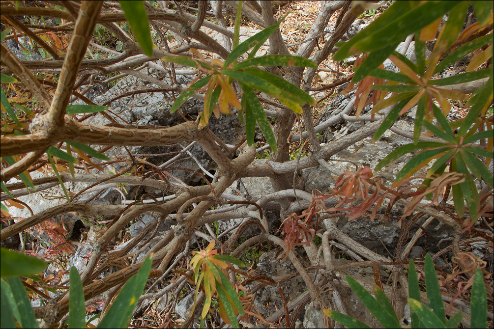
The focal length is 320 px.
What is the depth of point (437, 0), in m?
0.157
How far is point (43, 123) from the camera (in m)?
0.214
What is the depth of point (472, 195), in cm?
24.6
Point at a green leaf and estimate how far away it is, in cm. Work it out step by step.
Location: (276, 62)
Edge pixels: (233, 66), (313, 62)
Apparent size = √((313 - 233)² + (66 - 62)²) = 80 px
Physical size ≈ 6.0 cm
Distance from the camera = focal length · physical size / apparent size = 320 · 6.0 / 80 = 24.0 cm
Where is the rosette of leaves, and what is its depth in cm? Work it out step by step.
Location: (246, 82)
Edge pixels: (163, 60), (314, 101)
Apparent size = √((314 - 163)² + (101 - 60)²) = 156 px
Physical size ≈ 12.0 cm
Distance from the camera = focal length · physical size / apparent size = 320 · 12.0 / 156 = 24.6 cm
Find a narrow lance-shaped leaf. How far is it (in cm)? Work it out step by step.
Location: (405, 151)
Edge pixels: (375, 166), (442, 143)
Apparent size = √((442 - 375)² + (166 - 143)²) = 71 px
Physical size ≈ 5.7 cm
Distance from the camera = focal length · physical size / apparent size = 320 · 5.7 / 71 = 25.7 cm
